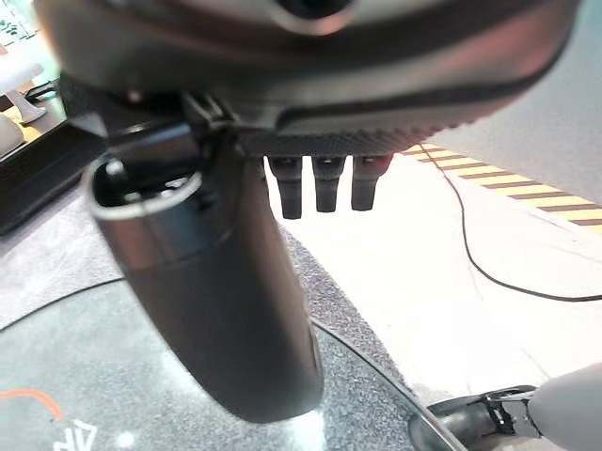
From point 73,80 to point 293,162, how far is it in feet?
0.227

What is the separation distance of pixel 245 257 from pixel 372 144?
0.040 meters

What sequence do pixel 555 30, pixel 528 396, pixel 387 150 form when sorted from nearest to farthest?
pixel 555 30 < pixel 387 150 < pixel 528 396

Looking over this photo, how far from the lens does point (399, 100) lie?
0.052 meters

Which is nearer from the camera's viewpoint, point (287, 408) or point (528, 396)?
point (287, 408)

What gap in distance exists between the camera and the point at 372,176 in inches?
5.02

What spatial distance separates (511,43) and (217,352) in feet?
0.281

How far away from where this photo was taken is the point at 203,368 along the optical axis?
0.238 feet

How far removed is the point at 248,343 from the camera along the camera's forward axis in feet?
0.237

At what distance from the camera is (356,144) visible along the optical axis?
6.6 cm

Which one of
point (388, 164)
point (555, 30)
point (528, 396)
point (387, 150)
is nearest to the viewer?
point (555, 30)

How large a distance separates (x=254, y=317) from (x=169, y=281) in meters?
0.023

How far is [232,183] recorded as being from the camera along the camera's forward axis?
6.2 cm

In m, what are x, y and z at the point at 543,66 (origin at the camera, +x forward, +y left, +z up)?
(0.051, -0.044, 0.031)

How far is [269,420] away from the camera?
9.2 cm

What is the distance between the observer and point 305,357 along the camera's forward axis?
0.093 m

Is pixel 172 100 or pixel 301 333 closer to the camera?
pixel 172 100

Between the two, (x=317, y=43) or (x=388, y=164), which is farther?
(x=388, y=164)

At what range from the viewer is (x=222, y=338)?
0.225 feet

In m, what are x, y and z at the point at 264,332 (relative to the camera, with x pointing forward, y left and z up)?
(0.075, 0.009, -0.026)

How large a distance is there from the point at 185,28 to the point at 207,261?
41mm

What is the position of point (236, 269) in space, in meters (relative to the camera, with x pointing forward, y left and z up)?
(0.065, 0.015, -0.008)
